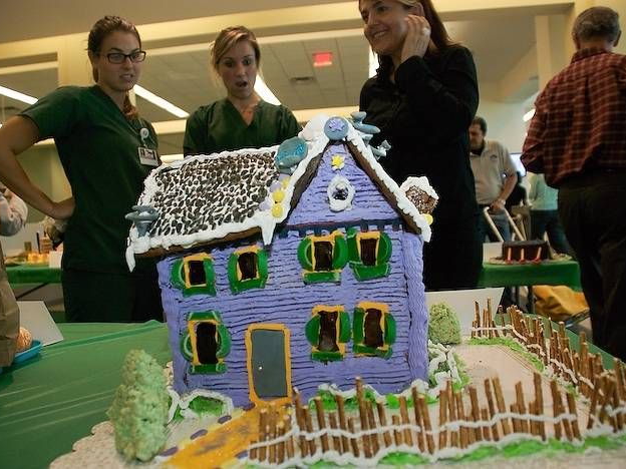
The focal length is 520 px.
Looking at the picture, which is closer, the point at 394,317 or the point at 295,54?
the point at 394,317

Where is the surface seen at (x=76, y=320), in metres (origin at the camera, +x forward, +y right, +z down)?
(1.75, -0.79, 0.29)

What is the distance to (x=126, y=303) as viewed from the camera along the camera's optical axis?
68.1 inches

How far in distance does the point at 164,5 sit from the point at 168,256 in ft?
15.0

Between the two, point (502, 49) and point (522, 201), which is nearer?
point (522, 201)

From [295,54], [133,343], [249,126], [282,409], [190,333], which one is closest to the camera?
[282,409]

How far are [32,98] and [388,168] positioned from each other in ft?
29.8

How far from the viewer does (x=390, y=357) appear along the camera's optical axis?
1.03m

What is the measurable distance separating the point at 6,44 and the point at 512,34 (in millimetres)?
6306

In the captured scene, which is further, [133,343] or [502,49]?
[502,49]

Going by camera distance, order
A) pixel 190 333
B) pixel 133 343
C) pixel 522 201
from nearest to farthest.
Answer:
pixel 190 333, pixel 133 343, pixel 522 201

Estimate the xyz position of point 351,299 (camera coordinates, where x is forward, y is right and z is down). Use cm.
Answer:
(104, 8, 13)

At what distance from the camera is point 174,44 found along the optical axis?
5149mm

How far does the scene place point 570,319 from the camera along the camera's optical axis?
3.25m

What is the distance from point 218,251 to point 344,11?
4.36 m

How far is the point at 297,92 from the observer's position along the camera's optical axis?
9249mm

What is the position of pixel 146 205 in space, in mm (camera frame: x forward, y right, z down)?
(1107, -351, -60)

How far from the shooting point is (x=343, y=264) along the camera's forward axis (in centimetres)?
103

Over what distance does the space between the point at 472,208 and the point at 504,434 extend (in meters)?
0.87

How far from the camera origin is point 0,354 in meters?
1.21

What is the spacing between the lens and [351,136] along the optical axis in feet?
3.34

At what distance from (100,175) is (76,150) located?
116mm

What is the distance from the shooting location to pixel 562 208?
2.22m
